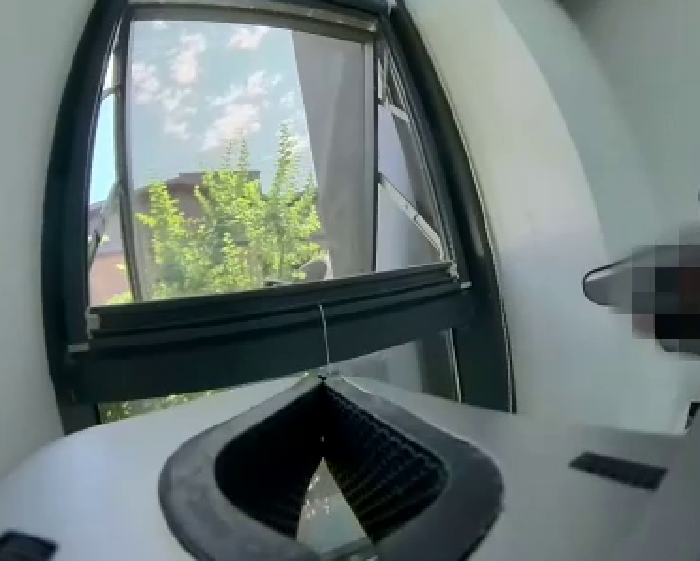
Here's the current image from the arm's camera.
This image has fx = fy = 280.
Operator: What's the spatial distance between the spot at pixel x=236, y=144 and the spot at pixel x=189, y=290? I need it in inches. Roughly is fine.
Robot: 15 in
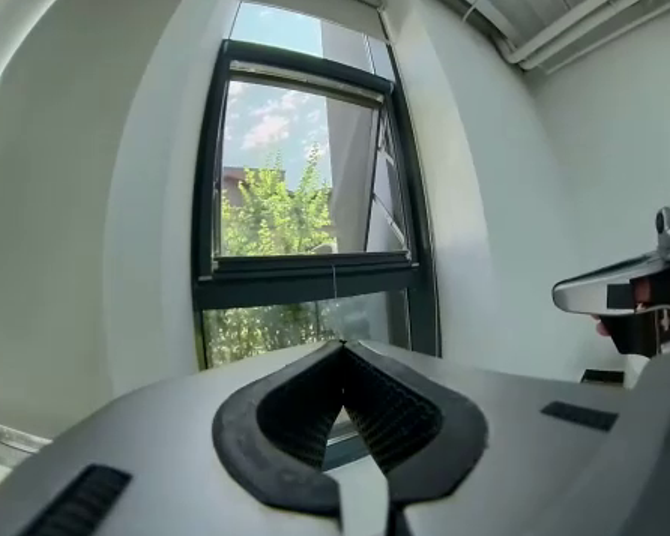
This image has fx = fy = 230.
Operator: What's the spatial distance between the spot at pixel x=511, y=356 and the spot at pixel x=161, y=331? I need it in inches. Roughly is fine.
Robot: 35 in
